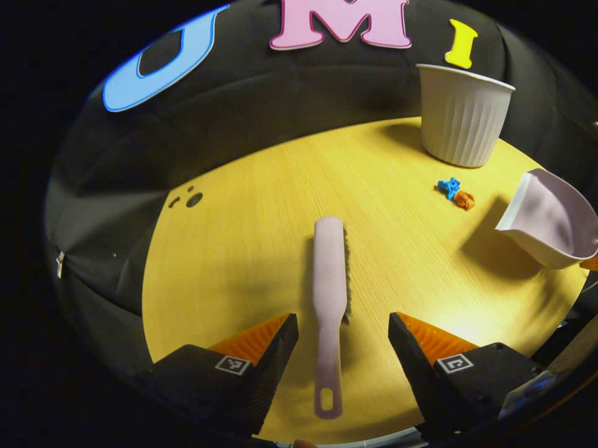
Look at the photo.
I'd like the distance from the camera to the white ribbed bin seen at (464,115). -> 0.217m
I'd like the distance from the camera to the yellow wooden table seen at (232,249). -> 0.321m
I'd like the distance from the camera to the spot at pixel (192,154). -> 0.428m
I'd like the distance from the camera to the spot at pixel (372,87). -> 0.370m
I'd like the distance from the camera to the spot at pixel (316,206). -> 0.334m
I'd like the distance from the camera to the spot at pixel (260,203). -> 0.374m
